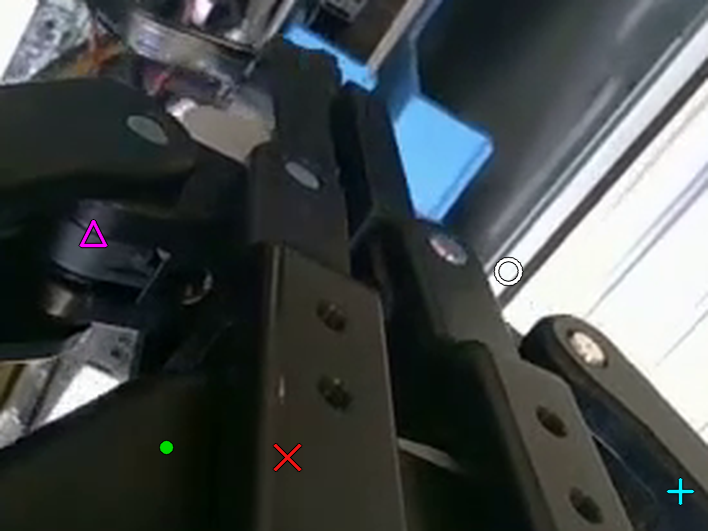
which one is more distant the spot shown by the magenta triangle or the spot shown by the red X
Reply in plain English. Measured from the camera, the farther of the spot shown by the magenta triangle and the spot shown by the red X is the spot shown by the magenta triangle.
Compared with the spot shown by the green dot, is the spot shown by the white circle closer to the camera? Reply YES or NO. NO.
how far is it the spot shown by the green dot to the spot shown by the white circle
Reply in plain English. The spot shown by the green dot and the spot shown by the white circle are 15.4 centimetres apart.
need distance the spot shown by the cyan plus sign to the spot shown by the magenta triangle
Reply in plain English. The actual distance between the spot shown by the cyan plus sign and the spot shown by the magenta triangle is close to 6.7 centimetres.
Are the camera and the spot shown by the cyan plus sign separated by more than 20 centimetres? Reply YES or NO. NO.
